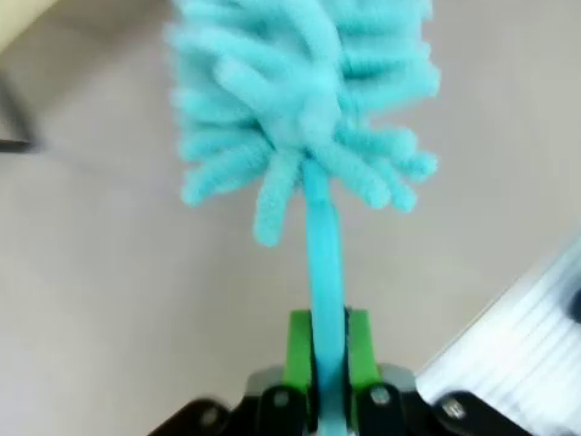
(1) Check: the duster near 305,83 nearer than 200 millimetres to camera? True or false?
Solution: True.
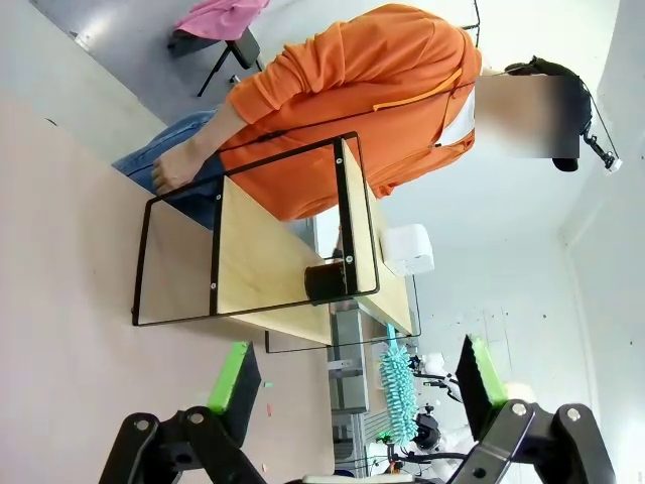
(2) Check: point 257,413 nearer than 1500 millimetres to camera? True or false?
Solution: True.
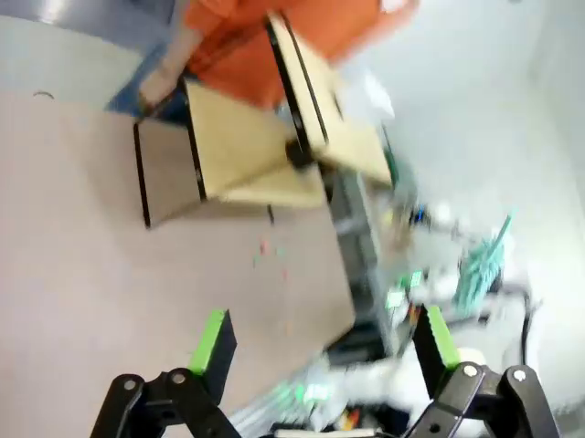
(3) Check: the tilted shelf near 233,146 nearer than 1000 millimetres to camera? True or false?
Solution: True.
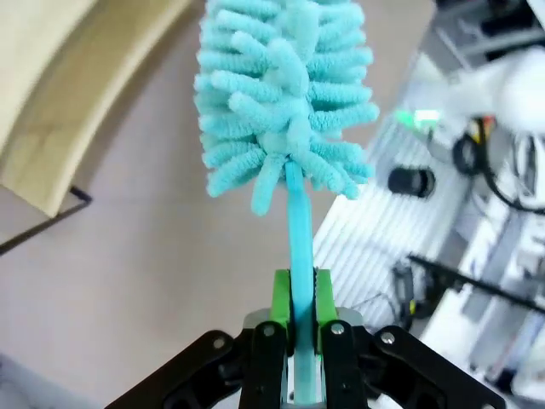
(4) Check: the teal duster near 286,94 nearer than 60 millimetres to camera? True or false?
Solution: False.
